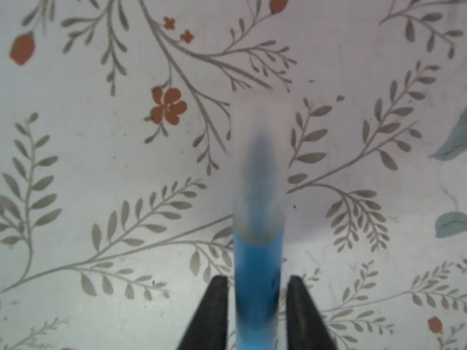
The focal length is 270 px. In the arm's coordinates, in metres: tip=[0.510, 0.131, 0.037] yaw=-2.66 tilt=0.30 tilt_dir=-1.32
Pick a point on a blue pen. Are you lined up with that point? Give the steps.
Blue pen: pixel (257, 258)
Going straight down, the gripper lands at: (254, 291)
Offset right in the image ~ 0.001 m
Offset up in the image ~ 0.013 m
Image right, in the arm's axes = (cos(yaw), sin(yaw)) = (cos(-2.66), sin(-2.66)) = (-0.886, -0.463)
Image up, in the arm's axes = (-sin(yaw), cos(yaw)) = (0.463, -0.886)
Move = offset right * image right + offset up * image up = 0.001 * (-0.886, -0.463) + 0.013 * (0.463, -0.886) = (0.005, -0.012) m
New position = tip + move = (0.510, 0.131) + (0.005, -0.012) = (0.515, 0.119) m
Distance to move = sqrt(0.005**2 + (-0.012)**2) = 0.013 m
Lined up (within 0.02 m)? 0.013 < 0.02, so yes
